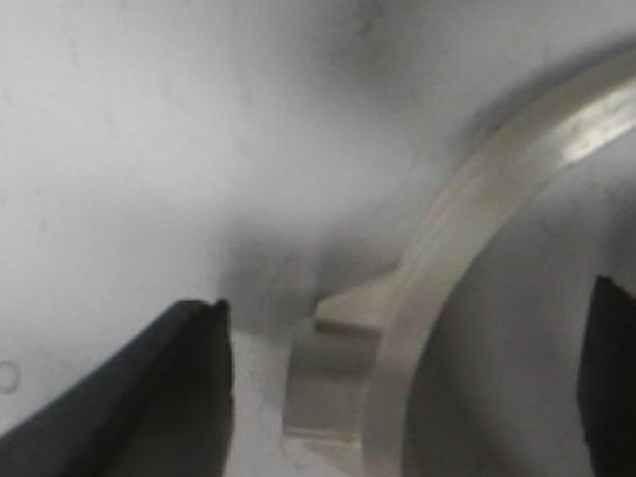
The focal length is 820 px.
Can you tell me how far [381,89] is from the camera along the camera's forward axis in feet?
0.41

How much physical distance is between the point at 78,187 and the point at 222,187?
0.02 metres

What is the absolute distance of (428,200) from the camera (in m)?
0.13

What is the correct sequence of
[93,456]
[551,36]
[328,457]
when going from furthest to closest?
[328,457] → [551,36] → [93,456]

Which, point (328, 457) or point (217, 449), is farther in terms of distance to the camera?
point (328, 457)

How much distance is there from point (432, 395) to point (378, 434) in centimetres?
1.6

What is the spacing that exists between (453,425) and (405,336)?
0.088 ft

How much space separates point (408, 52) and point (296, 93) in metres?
0.02

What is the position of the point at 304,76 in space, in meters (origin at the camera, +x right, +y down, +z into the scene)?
(-0.002, -0.025, 0.126)

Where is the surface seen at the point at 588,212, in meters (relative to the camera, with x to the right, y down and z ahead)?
(0.042, -0.004, 0.126)

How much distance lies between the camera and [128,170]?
134 mm

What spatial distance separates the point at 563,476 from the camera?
0.459 feet

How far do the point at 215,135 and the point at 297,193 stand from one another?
0.052 ft

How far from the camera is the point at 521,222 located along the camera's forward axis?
0.13 meters

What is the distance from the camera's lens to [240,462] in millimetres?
146

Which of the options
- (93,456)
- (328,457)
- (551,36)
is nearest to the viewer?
(93,456)

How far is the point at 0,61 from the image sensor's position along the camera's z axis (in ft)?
0.43

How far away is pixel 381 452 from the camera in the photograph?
12.7 centimetres

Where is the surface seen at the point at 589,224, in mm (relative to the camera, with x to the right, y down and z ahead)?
(43, -2, 127)

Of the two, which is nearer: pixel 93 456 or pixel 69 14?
pixel 93 456

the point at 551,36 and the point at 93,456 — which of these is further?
the point at 551,36

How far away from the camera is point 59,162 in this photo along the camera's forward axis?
0.14 meters
